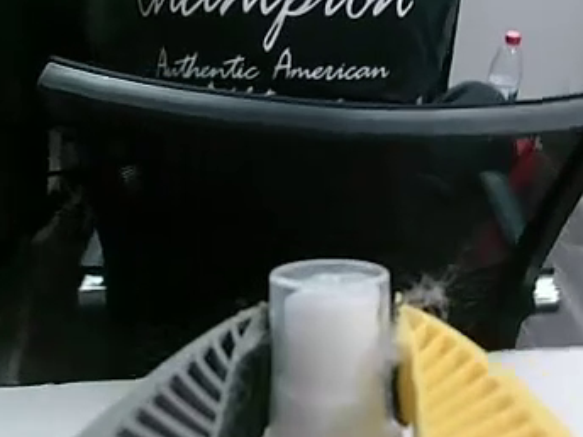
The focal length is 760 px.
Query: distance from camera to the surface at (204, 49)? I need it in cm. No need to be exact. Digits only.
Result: 83
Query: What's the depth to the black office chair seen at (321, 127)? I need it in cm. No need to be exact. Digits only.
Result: 52
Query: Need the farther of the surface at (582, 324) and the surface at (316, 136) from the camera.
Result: surface at (582, 324)
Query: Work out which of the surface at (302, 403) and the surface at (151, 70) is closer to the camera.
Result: surface at (302, 403)
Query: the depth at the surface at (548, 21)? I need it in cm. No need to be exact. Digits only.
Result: 219
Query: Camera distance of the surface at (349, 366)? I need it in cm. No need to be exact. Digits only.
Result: 12
